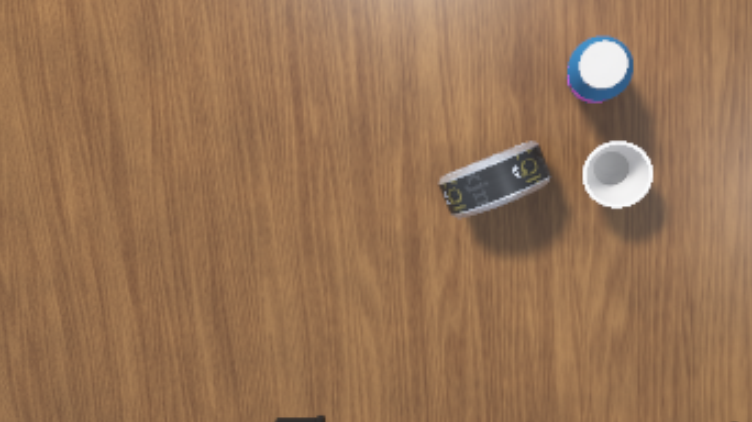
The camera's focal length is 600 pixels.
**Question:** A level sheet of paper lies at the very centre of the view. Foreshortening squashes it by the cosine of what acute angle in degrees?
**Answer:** 19 degrees

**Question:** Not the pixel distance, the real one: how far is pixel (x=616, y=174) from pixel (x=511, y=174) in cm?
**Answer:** 11.1 centimeters

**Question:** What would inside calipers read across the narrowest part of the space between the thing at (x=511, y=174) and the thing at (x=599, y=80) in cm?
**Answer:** 4.6 centimeters

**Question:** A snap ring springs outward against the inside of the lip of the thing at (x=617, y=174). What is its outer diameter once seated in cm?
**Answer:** 4.4 centimeters

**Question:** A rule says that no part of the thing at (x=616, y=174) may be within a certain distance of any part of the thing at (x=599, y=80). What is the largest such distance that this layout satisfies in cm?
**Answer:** 3.0 centimeters

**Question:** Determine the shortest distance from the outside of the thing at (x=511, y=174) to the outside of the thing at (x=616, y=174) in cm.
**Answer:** 2.4 centimeters

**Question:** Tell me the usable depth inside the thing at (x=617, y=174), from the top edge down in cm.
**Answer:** 5.5 centimeters

